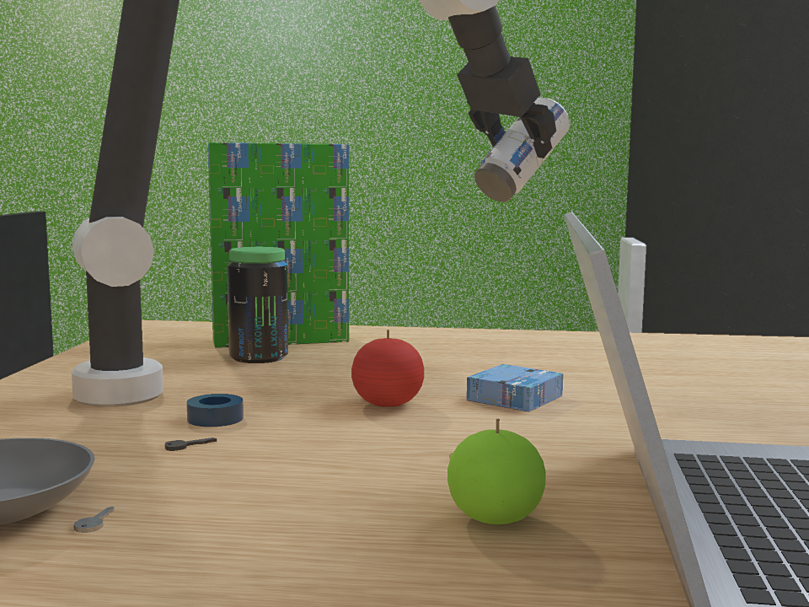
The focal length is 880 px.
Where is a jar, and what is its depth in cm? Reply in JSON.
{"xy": [257, 304], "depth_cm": 112.1}
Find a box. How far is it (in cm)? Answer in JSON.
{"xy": [288, 217], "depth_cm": 123.0}
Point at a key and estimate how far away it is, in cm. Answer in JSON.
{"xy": [184, 444], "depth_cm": 79.9}
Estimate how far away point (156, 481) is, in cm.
71.7
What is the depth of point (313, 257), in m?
1.247
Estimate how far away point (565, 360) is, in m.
1.173
